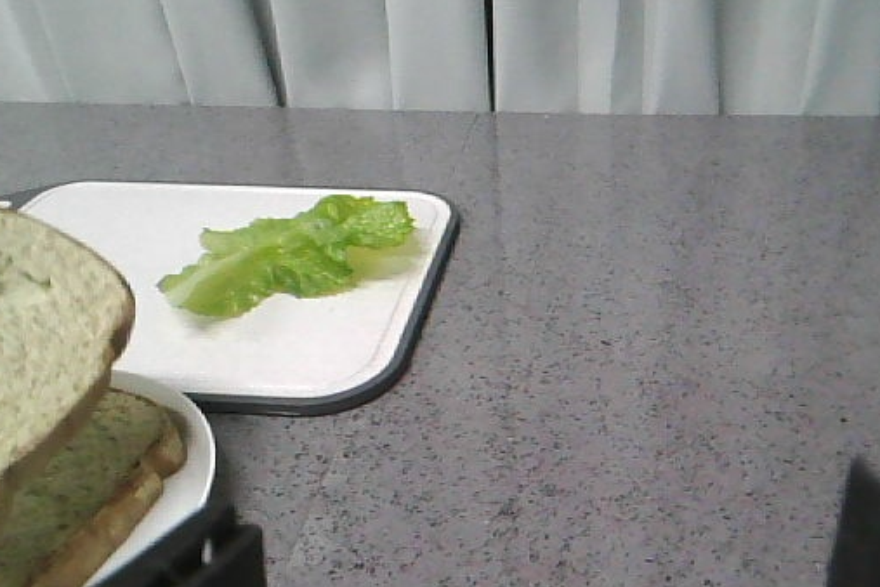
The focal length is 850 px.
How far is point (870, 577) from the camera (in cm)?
10.3
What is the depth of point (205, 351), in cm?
45.7
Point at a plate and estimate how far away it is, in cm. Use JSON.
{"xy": [186, 492], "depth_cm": 36.0}
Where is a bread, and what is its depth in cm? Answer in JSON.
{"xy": [82, 507], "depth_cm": 32.6}
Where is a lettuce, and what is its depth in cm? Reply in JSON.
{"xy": [294, 256], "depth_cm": 50.8}
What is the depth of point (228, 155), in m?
0.70
